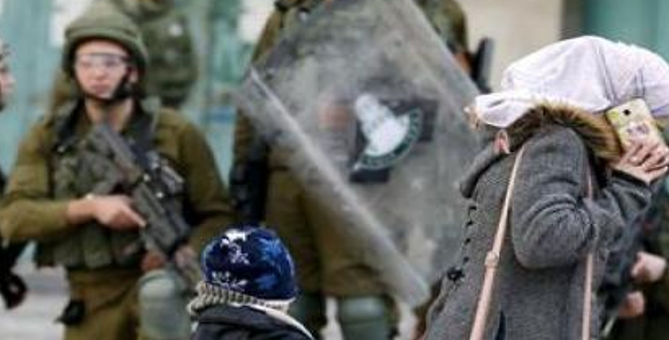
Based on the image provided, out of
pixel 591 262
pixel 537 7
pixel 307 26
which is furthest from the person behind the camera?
pixel 537 7

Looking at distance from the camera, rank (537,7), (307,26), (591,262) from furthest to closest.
(537,7)
(307,26)
(591,262)

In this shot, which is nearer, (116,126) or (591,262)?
(591,262)

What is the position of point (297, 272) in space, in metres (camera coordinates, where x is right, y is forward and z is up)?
(-0.11, 17.08, -0.32)

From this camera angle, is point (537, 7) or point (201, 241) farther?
point (537, 7)

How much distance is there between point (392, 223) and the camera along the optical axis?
16.3 meters

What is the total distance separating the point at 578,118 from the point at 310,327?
6935 millimetres

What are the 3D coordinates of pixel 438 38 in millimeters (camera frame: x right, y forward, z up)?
(311, 16565, 394)

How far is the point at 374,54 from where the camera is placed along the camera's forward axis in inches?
650

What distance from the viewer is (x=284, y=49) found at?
16.5m

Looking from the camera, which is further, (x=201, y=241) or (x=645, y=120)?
(x=201, y=241)

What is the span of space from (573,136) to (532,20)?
1889 centimetres

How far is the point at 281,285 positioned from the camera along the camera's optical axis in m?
11.3

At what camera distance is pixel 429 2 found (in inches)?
705

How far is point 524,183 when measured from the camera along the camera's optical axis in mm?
10334

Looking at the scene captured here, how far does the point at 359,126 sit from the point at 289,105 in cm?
22

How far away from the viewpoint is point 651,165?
10645mm

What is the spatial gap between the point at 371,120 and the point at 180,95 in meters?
11.0

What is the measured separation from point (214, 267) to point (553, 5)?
18.0 metres

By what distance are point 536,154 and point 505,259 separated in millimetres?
210

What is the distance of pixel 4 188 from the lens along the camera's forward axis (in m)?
17.3

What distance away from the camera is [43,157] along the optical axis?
17.0m

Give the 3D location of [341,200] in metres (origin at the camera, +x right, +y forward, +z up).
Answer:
(0.02, 16.39, -0.09)
